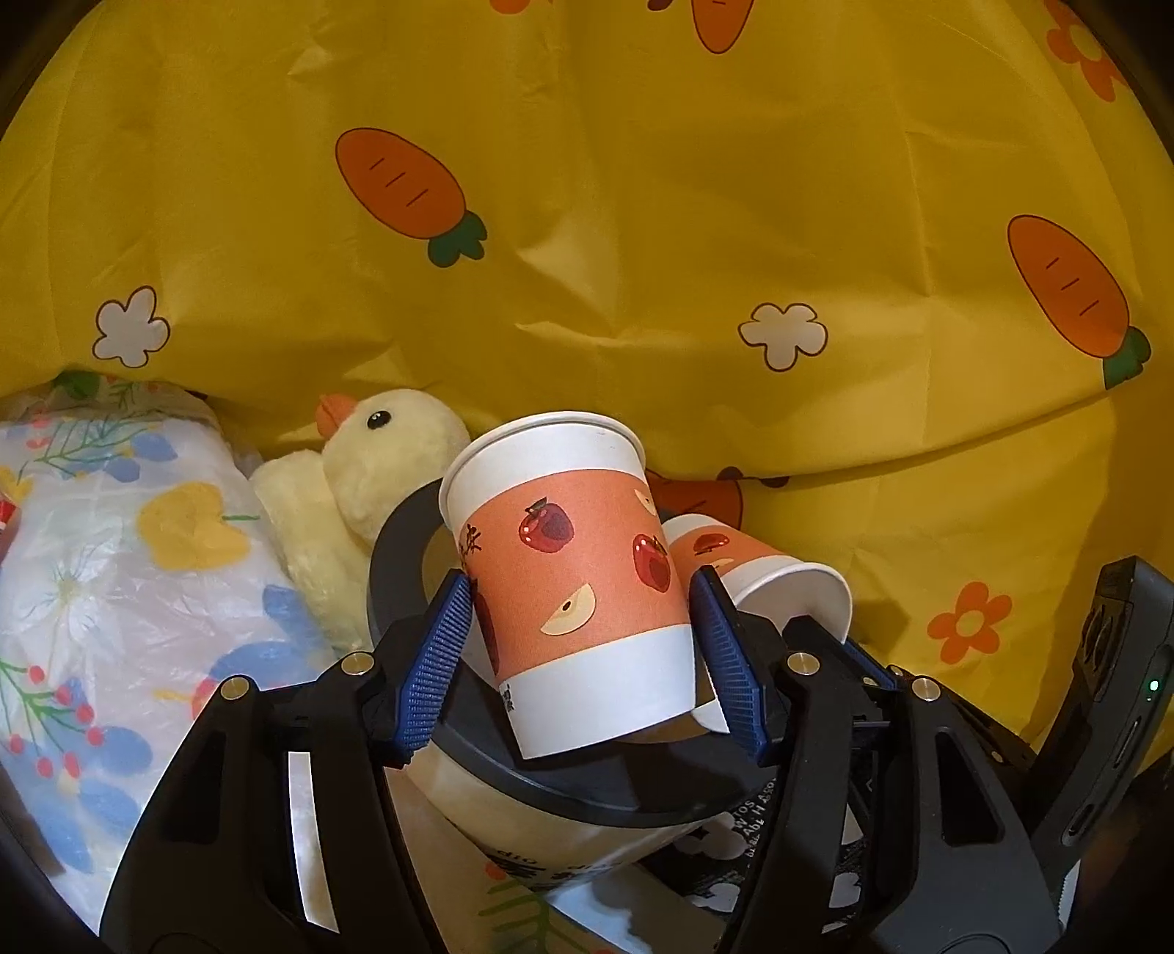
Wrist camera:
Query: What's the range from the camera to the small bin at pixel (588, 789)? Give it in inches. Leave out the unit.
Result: 4.1
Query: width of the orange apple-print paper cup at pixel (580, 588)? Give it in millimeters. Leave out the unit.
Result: 53
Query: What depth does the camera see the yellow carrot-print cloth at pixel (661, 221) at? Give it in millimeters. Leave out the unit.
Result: 294
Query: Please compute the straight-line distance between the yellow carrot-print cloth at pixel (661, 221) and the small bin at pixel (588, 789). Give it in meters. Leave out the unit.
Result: 0.341
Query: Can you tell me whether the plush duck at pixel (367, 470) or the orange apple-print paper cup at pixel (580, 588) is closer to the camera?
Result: orange apple-print paper cup
